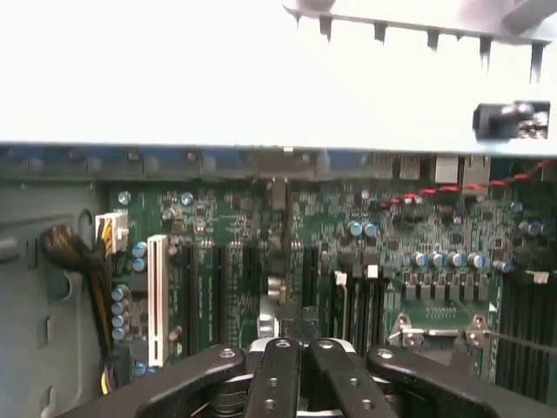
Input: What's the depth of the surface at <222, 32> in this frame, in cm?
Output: approx. 23.9 cm
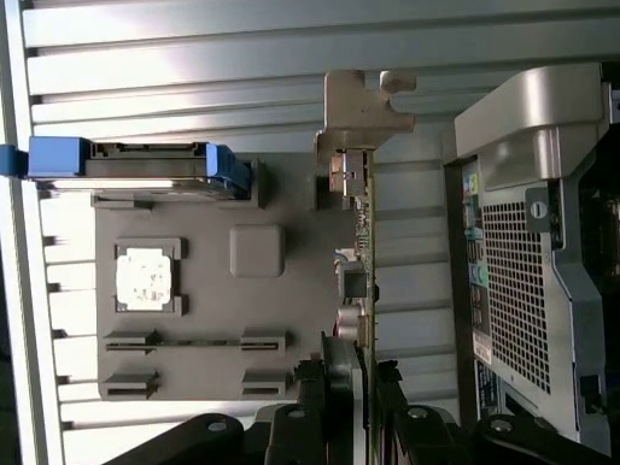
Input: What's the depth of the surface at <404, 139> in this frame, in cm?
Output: approx. 40.2 cm
